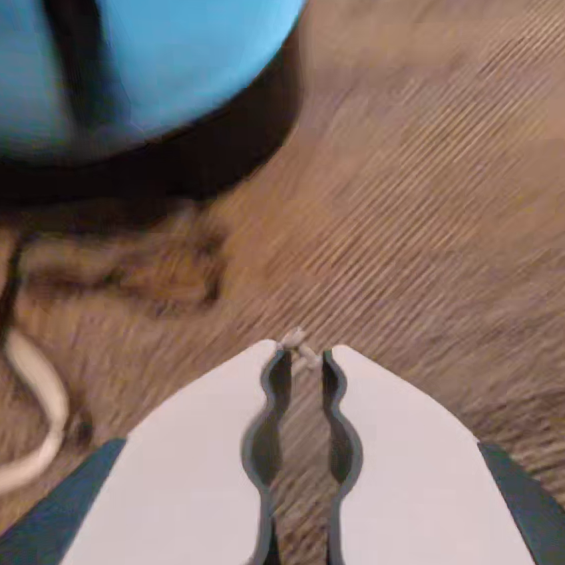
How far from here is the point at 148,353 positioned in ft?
1.214

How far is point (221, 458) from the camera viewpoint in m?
0.086

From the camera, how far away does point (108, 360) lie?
367mm

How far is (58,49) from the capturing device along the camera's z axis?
42.4 cm

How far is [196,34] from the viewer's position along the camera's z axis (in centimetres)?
43.6

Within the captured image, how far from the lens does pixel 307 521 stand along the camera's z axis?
0.301 meters

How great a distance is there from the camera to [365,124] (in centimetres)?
50.4

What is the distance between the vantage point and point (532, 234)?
17.01 inches

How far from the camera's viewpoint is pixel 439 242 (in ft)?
1.404
